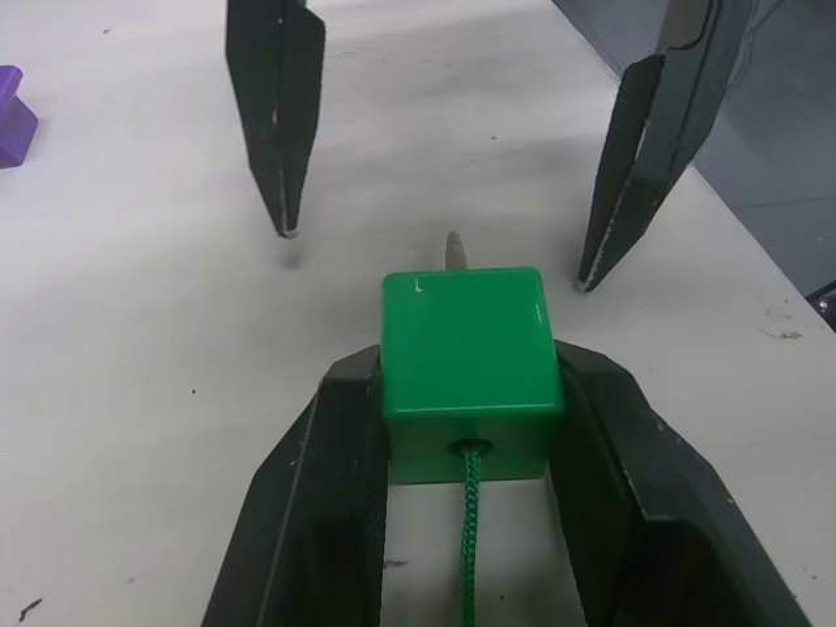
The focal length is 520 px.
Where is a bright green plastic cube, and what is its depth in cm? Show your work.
Pixel: (468, 359)
Edge pixels: (383, 379), (556, 372)
Size in the image = sqrt((556 - 383)**2 + (379 - 372)**2) = 173 px
True size ~ 2.7 cm
Distance from the camera = focal length * true size / size in the image = 520 * 2.7 / 173 = 8.1 cm
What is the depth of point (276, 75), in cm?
10.6
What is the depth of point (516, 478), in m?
0.10
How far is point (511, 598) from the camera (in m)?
0.08
